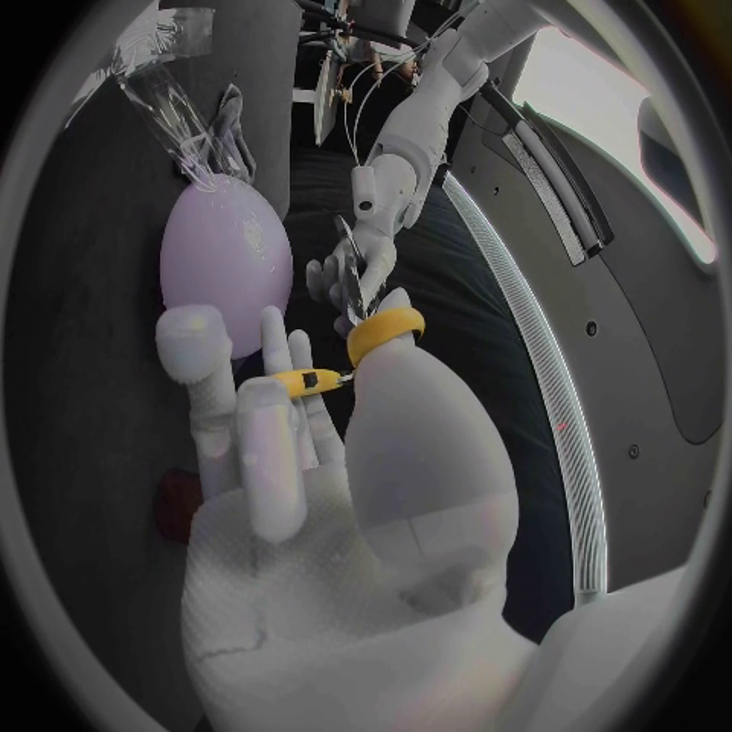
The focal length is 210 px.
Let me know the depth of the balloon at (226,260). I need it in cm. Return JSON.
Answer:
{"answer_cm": 15.1}
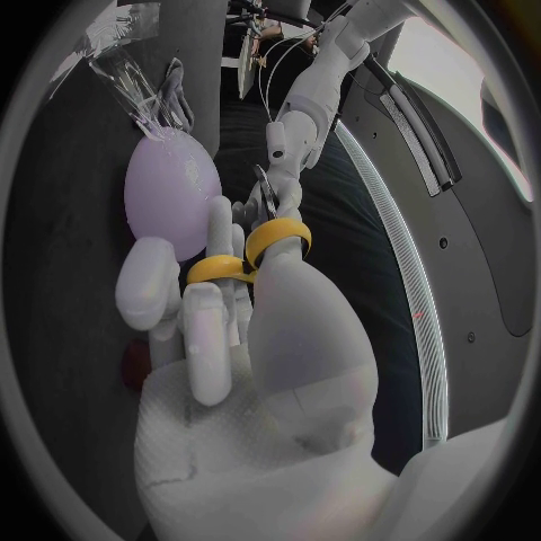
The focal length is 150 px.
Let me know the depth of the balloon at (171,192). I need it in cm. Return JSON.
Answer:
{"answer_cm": 15.4}
